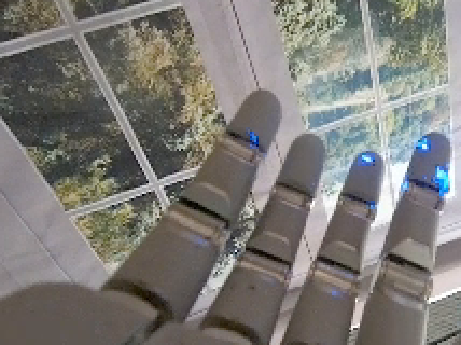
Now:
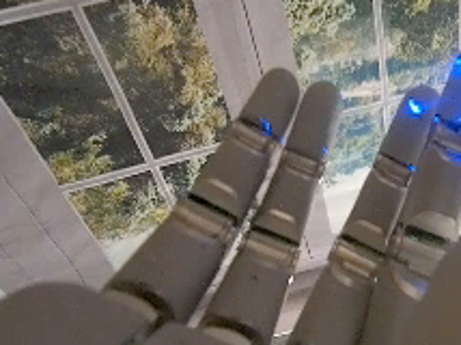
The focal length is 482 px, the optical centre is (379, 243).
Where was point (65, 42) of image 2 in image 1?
[68, 68]
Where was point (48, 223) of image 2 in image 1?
[55, 249]
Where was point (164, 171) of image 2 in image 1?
[167, 190]
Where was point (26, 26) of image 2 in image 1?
[31, 56]
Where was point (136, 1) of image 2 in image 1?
[135, 25]
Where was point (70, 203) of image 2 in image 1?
[76, 228]
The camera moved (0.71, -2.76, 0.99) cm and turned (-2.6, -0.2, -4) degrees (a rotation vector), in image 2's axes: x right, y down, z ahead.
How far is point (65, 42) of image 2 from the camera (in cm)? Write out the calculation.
Same point in image 1: (68, 68)
Lens distortion: small, but non-square pixels can throw off triangulation
Depth by eye ~ 52.5 cm
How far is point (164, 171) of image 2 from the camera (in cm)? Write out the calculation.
Same point in image 1: (167, 190)
Lens distortion: small, but non-square pixels can throw off triangulation
Depth by eye ~ 65.3 cm
